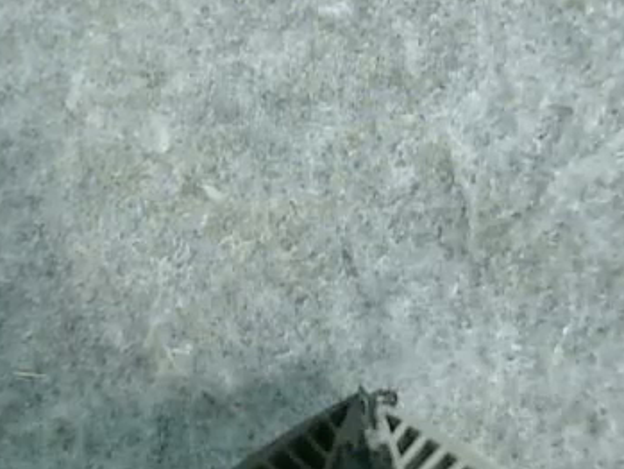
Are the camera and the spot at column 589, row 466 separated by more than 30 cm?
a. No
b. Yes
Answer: a
